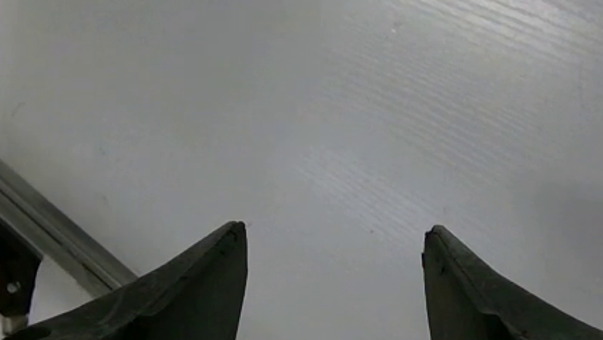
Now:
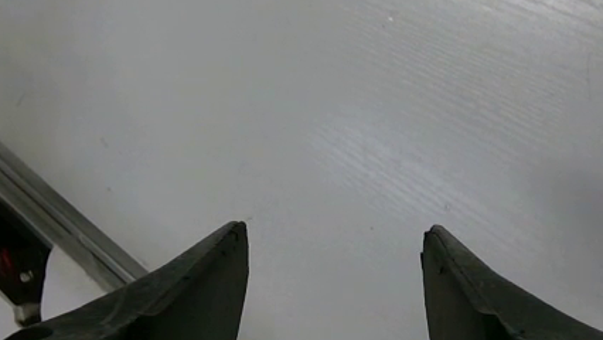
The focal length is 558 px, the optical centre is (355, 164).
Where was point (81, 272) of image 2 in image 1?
[72, 282]
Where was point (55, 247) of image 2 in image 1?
[46, 257]
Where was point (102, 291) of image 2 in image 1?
[96, 296]
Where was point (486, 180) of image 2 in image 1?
[483, 183]
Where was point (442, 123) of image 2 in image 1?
[441, 130]
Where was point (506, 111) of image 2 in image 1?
[502, 117]
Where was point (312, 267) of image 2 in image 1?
[310, 271]
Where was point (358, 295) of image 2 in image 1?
[357, 298]
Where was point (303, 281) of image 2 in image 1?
[301, 286]
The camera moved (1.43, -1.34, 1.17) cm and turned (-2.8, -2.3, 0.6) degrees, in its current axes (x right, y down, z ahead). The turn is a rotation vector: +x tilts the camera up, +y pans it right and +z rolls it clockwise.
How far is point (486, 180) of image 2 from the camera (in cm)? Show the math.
Same point in image 1: (483, 183)
Lens distortion: small
With the camera's turn undone = (483, 183) rotated by (2.8, 2.3, -0.6) degrees = (507, 154)
Parallax in y = 154 - 180 = -26 px
Pixels from centre = 154 - 164 = -10 px
Depth = (focal length × move down - pixels from centre × move ahead) / parallax = (558 × (-1.34) - (-10) × 1.17) / (-26) = (-747.72 - (-11.7)) / (-26) = -736.02 / (-26) = 28.3 cm
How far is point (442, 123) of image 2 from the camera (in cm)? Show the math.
Same point in image 1: (441, 130)
Lens distortion: small
With the camera's turn undone = (441, 130) rotated by (2.8, 2.3, -0.6) degrees = (464, 101)
Parallax in x = 464 - 442 = 22 px
Pixels from centre = 464 - 355 = 109 px
Depth = (focal length × move right - pixels from centre × move ahead) / parallax = (558 × 1.43 - 109 × 1.17) / 22 = (797.94 - 127.53) / 22 = 670.41 / 22 = 30.5 cm
